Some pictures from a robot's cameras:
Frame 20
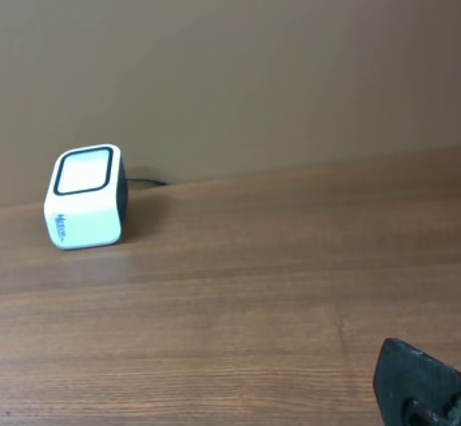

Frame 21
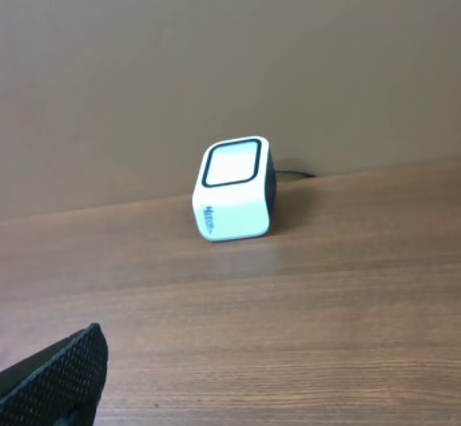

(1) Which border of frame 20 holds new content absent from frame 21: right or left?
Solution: Right.
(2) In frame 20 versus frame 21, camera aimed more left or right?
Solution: Right.
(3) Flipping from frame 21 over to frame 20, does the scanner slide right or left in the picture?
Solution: Left.
